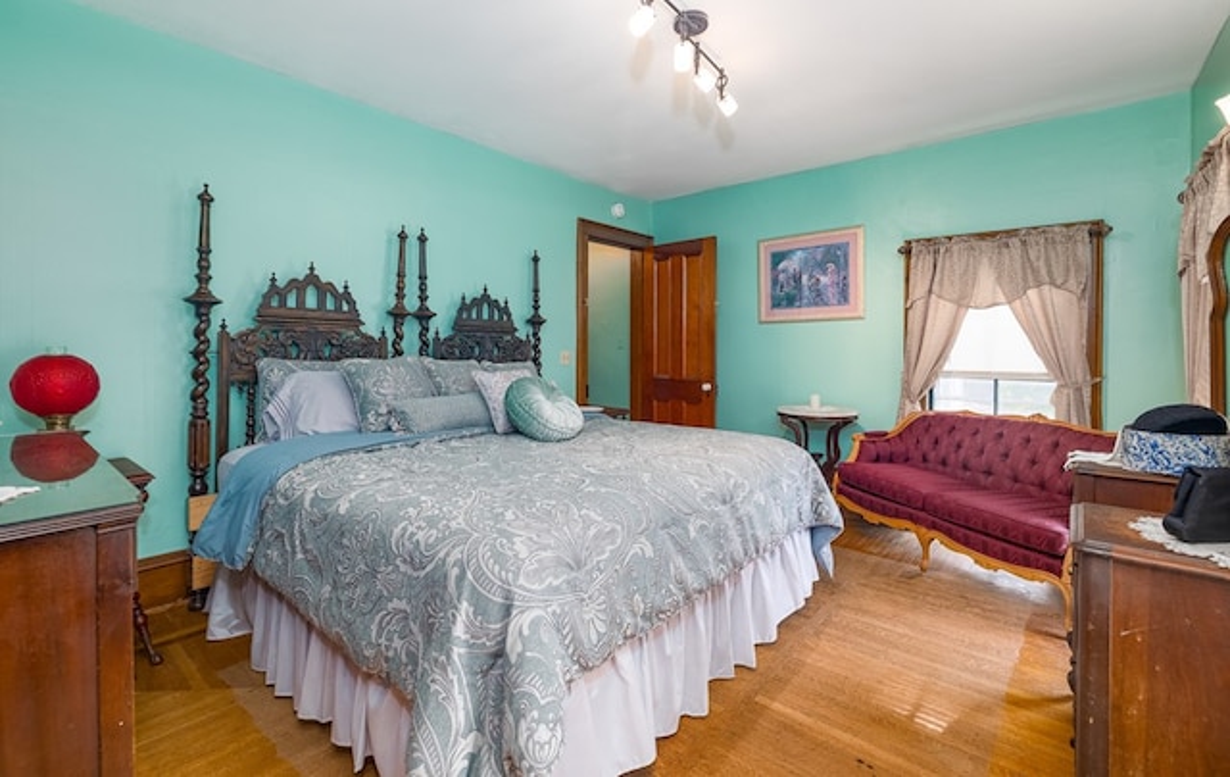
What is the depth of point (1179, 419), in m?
1.59
